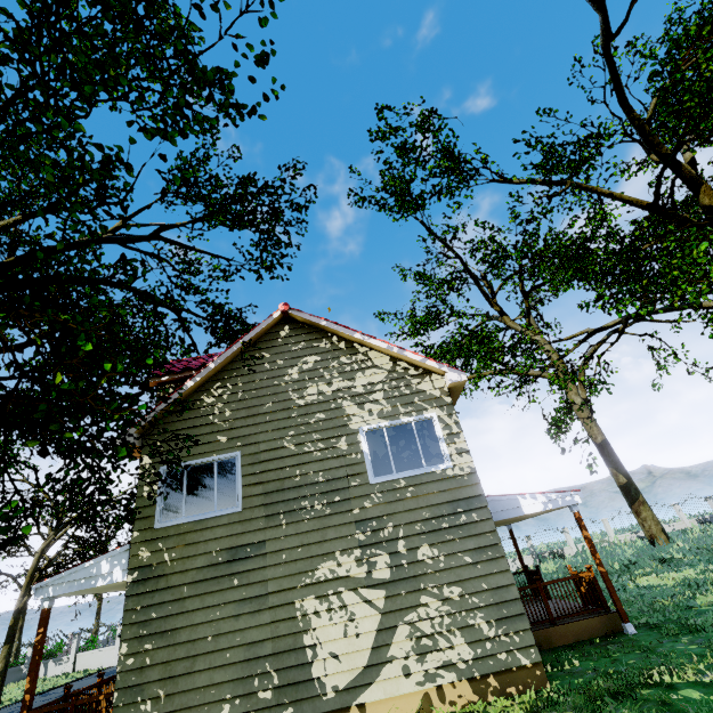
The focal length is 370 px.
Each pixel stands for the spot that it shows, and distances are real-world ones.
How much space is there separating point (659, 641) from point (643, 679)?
2289 millimetres

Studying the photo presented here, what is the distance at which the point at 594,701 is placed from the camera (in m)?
5.71

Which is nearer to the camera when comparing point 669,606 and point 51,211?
point 51,211

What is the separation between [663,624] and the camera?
8.68 m

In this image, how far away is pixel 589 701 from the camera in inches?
231

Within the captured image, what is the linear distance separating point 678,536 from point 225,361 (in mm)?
30478

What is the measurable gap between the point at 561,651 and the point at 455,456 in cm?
495

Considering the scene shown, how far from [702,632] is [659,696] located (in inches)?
137

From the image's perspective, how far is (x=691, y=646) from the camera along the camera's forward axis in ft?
23.5

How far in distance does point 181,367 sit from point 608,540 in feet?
109

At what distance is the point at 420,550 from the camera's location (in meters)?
7.86

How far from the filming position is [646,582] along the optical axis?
1379 centimetres

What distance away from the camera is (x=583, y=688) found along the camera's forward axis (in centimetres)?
626

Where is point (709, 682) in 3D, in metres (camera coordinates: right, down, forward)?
(5.41, 5.01, 5.64)

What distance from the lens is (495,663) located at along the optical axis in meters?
6.88

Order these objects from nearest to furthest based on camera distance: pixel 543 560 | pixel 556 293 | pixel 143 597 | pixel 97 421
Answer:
pixel 97 421 < pixel 143 597 < pixel 543 560 < pixel 556 293

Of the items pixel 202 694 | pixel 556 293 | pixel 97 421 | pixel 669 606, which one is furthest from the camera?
pixel 556 293

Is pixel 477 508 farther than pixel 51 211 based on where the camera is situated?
Yes

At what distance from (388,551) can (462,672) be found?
2.36 m

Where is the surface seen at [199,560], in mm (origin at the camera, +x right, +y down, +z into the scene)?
(-3425, 4451, 7966)

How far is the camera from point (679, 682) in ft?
19.1

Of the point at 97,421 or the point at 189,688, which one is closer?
the point at 97,421

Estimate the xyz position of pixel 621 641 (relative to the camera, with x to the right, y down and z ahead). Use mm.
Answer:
(5942, 6411, 8248)
